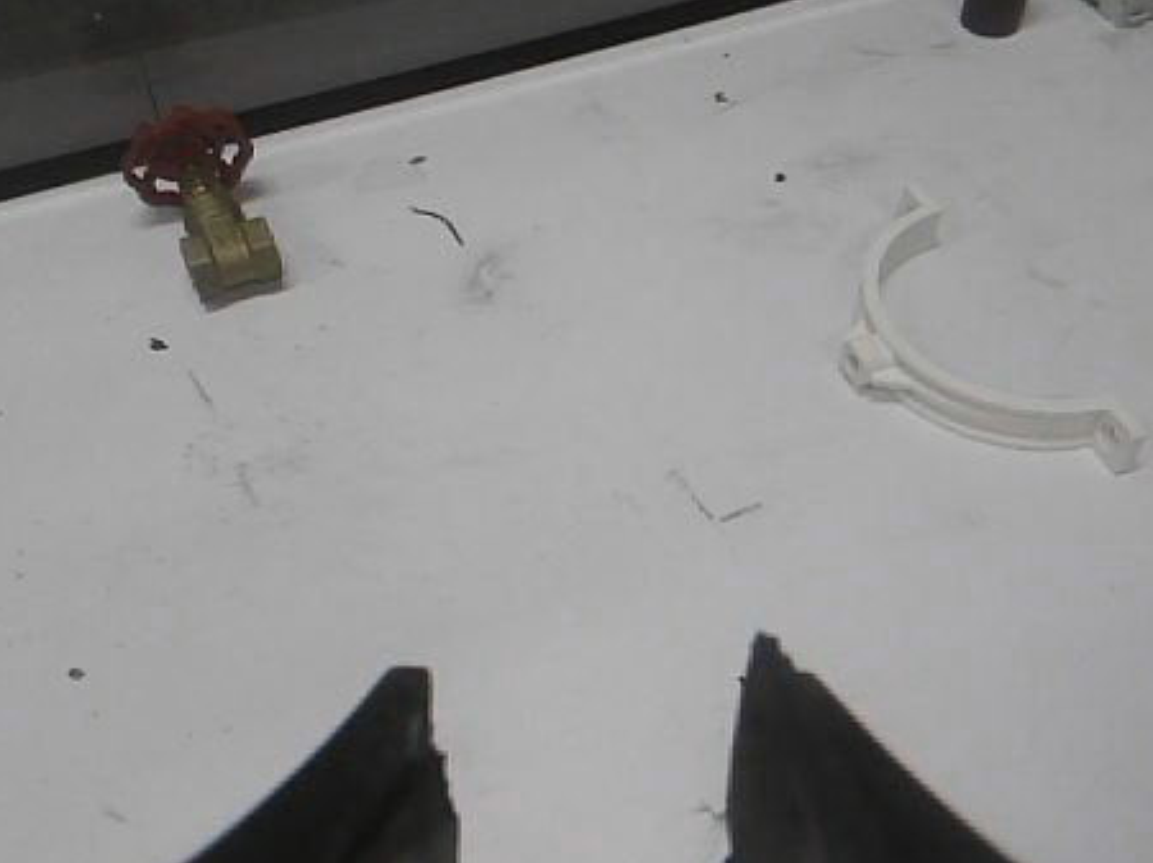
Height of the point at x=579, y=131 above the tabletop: 0 millimetres.
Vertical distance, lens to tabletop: 340 millimetres.
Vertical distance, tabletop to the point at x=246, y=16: 57 millimetres.
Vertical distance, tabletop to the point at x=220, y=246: 22 millimetres.
